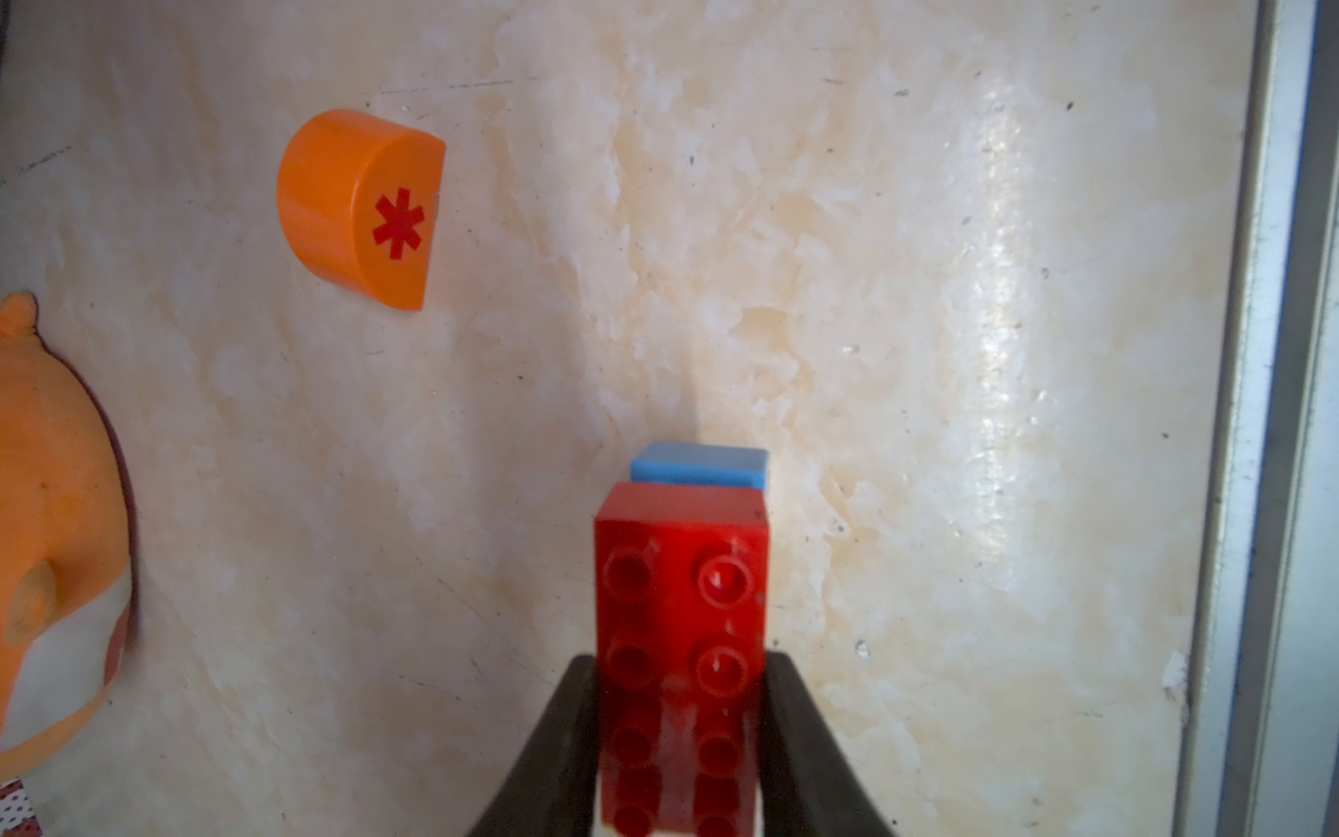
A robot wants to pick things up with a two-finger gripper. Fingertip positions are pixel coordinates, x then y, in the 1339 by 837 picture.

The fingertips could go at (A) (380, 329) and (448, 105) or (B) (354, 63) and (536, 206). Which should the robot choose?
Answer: A

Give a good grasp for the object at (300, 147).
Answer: [[345, 317], [385, 71]]

